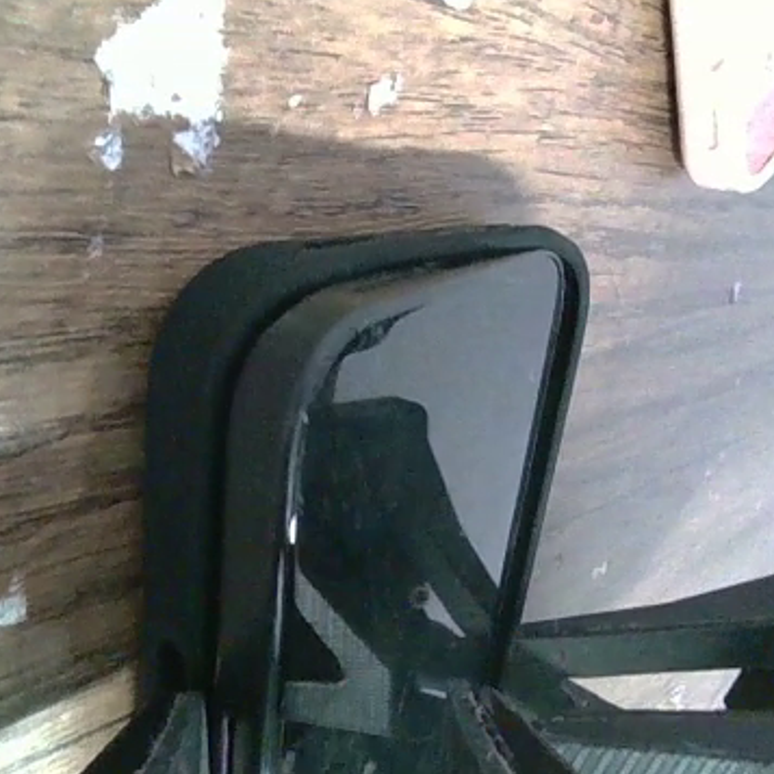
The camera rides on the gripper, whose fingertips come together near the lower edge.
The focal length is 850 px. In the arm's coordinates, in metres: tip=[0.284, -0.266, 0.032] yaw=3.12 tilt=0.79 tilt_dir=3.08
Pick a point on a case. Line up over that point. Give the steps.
Case: pixel (187, 467)
Where the gripper would land: (298, 718)
Gap right in the image ~ -0.005 m
Gap up in the image ~ 0.032 m
Image right, in the arm's axes = (cos(yaw), sin(yaw)) = (cos(3.12), sin(3.12)) = (-1.000, 0.022)
Image up, in the arm's axes = (-sin(yaw), cos(yaw)) = (-0.022, -1.000)
Move = gap right * image right + gap up * image up = -0.005 * (-1.000, 0.022) + 0.032 * (-0.022, -1.000) = (0.004, -0.032) m
Goal = tip + move = (0.284, -0.266) + (0.004, -0.032) = (0.288, -0.298) m
Distance to move = sqrt(0.004**2 + (-0.032)**2) = 0.032 m
Lined up already (within 0.02 m)? 0.032 >= 0.02, so no
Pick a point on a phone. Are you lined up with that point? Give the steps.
Phone: pixel (432, 447)
Where the gripper would land: (298, 718)
Gap right in the image ~ 0.026 m
Gap up in the image ~ 0.025 m
Image right, in the arm's axes = (cos(yaw), sin(yaw)) = (cos(3.12), sin(3.12)) = (-1.000, 0.022)
Image up, in the arm's axes = (-sin(yaw), cos(yaw)) = (-0.022, -1.000)
Move = gap right * image right + gap up * image up = 0.026 * (-1.000, 0.022) + 0.025 * (-0.022, -1.000) = (-0.027, -0.024) m
Goal = tip + move = (0.284, -0.266) + (-0.027, -0.024) = (0.257, -0.290) m
Distance to move = sqrt((-0.027)**2 + (-0.024)**2) = 0.036 m
Lined up (within 0.02 m)? 0.036 >= 0.02, so no
